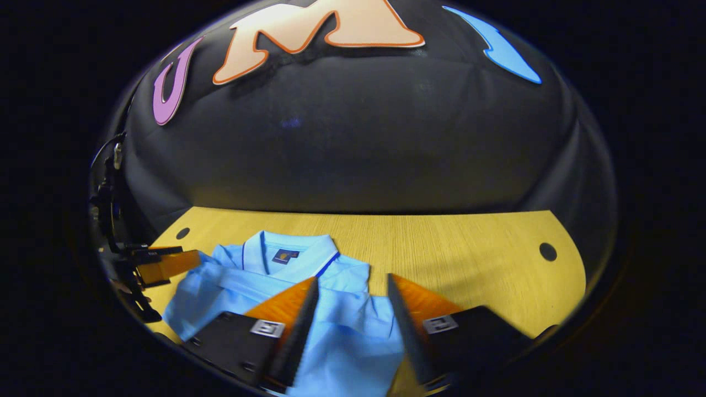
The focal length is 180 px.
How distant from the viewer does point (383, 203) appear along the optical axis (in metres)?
0.318

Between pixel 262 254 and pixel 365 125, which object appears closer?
pixel 365 125

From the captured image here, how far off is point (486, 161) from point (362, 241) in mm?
274

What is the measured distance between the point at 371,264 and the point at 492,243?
206 millimetres

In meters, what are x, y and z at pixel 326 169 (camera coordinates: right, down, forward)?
(-0.045, -0.064, 0.287)

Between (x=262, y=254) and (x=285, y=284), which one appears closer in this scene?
(x=285, y=284)

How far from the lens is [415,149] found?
25.2 cm

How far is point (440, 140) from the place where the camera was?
0.777ft

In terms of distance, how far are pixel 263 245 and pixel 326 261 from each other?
136 mm

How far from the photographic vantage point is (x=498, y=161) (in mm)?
238

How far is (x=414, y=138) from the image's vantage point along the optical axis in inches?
9.50

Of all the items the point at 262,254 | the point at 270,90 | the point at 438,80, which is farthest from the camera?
the point at 262,254

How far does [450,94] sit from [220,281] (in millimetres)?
491

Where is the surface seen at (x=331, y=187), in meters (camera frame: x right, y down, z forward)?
(-0.039, -0.030, 0.308)

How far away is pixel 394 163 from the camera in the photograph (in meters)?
0.270

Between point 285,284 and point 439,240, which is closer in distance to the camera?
point 285,284

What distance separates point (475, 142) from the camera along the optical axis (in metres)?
0.228

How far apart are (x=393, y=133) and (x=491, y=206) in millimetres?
277

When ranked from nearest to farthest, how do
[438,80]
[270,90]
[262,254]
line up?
[438,80], [270,90], [262,254]

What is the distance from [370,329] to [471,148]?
32.8cm

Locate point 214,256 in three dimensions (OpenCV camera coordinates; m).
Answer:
(-0.272, 0.119, 0.249)

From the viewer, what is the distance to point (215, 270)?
212mm

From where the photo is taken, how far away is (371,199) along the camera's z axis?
0.316 meters
